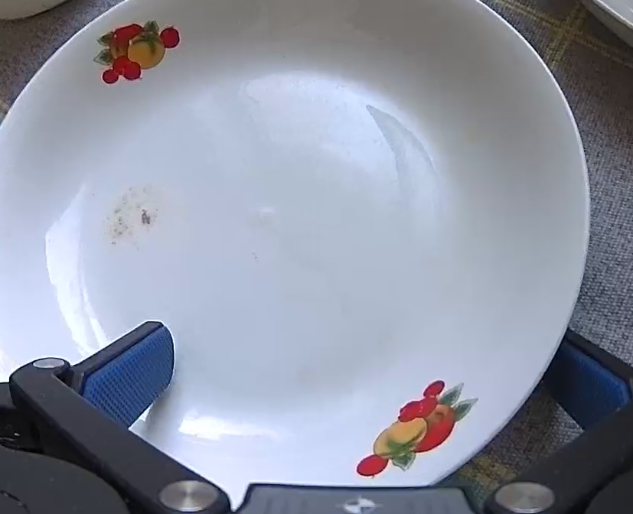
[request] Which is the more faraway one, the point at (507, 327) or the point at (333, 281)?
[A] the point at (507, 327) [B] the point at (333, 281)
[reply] B
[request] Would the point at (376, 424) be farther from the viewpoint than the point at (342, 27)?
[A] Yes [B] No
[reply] B
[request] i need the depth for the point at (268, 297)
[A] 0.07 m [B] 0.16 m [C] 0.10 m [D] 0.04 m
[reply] B
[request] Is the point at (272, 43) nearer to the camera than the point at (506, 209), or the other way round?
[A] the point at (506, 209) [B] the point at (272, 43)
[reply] A
